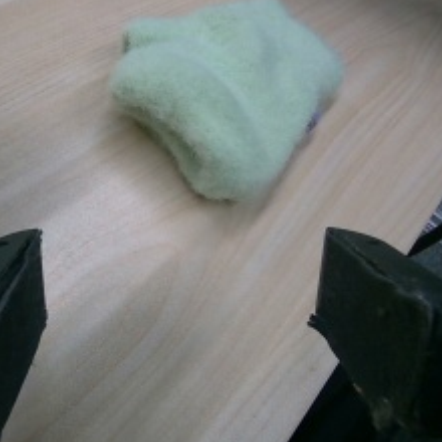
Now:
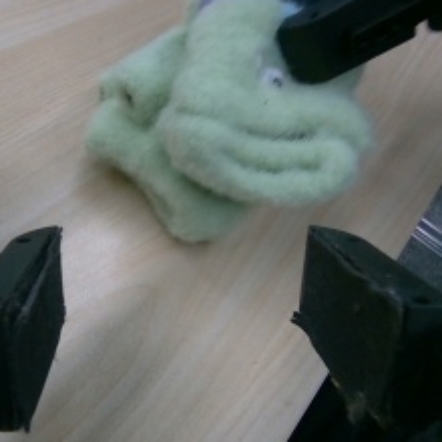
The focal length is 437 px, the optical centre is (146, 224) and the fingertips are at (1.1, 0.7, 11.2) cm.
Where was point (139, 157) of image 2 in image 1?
[167, 110]
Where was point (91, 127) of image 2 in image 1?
[114, 81]
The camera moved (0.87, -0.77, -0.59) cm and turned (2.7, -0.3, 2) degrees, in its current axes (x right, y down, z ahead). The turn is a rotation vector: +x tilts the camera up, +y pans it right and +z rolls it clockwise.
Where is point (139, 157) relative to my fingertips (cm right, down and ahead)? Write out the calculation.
Match in image 1: (167, 110)
Lens distortion: small
Corrected for the turn = (167, 110) rotated by (-2.7, 0.3, -2) degrees = (165, 131)
Shift in x = 165 - 139 = 26 px
Pixels from centre = 165 - 146 = 19 px
Depth = (focal length · move right - pixels from centre · move ahead) / shift = (437 · 0.87 - 19 · (-0.59)) / 26 = (380.19 - (-11.21)) / 26 = 391.4 / 26 = 15.1 cm
Right of the camera = (x - centre x) · depth / focal length = (139 - 146) · 15.1 / 437 = -0.2 cm
Down from the camera = (y - centre y) · depth / focal length = (157 - 224) · 15.1 / 437 = -2.3 cm
Offset = (right, down, depth) - fingertips = (-0.2, -2.3, 15.1) - (1.1, 0.7, 11.2) = (-1.3, -3.0, 3.9) cm
Would closing now pinch that exact spot? no
